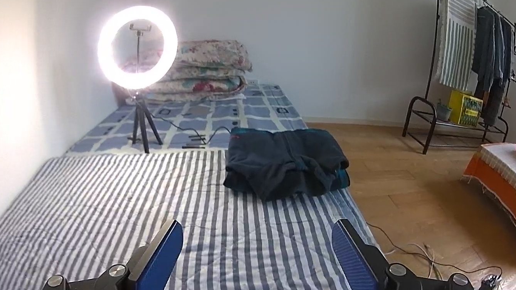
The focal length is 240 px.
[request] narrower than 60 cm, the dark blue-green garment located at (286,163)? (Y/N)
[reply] Y
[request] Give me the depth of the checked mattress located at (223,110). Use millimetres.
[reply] about 1154 mm
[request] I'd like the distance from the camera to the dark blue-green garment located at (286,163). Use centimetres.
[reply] about 53.1 cm
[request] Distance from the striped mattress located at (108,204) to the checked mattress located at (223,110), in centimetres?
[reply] about 78.1 cm
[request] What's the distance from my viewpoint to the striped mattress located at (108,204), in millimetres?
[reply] about 479 mm
